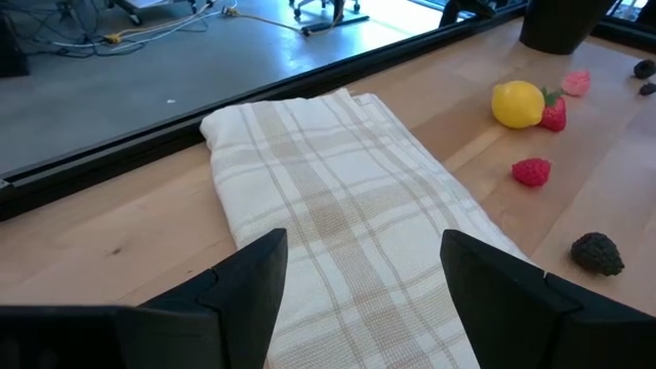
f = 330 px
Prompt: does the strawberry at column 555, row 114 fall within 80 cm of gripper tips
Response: yes

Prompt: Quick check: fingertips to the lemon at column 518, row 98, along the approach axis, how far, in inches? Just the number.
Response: 9.3

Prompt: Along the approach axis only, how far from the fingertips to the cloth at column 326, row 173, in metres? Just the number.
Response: 0.140

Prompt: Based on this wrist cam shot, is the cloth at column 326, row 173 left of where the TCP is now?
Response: yes

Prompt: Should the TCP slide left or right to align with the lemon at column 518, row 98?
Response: right

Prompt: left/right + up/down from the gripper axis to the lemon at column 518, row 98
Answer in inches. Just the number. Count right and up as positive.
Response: 6.7, 1.1

